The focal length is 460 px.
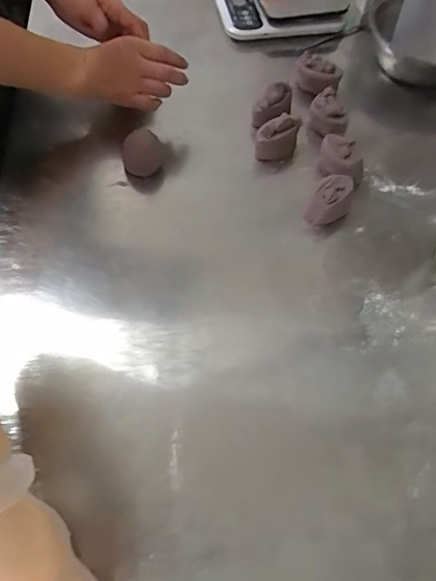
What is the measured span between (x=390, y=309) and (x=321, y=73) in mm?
365

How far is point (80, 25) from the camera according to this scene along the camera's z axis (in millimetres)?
633

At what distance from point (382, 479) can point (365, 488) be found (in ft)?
0.061

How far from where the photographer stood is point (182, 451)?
1.398 ft

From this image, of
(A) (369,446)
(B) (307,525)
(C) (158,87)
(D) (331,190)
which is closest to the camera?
(B) (307,525)

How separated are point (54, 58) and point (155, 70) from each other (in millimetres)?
119

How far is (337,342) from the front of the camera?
19.04 inches

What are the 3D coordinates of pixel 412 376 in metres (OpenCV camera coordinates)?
(0.195, 0.086, 0.459)

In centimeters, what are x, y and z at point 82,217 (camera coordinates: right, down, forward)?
(-17.1, -9.3, 58.0)

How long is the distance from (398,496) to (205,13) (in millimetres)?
774

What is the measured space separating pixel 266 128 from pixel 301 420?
1.171 ft

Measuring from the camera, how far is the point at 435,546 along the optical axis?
0.387 meters

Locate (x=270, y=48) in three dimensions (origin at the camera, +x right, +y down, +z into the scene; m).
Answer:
(0.086, -0.400, 0.757)

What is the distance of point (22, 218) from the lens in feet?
1.883

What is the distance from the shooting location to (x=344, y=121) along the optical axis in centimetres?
60.8

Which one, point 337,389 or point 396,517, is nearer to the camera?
point 396,517

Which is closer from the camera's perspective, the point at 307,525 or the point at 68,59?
the point at 307,525

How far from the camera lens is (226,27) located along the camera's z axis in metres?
0.746

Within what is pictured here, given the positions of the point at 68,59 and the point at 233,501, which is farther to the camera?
the point at 68,59

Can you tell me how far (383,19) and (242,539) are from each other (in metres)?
0.788

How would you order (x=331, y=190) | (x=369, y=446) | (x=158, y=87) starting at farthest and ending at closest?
(x=158, y=87), (x=331, y=190), (x=369, y=446)

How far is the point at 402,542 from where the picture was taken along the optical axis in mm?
389

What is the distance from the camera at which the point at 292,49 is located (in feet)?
2.485
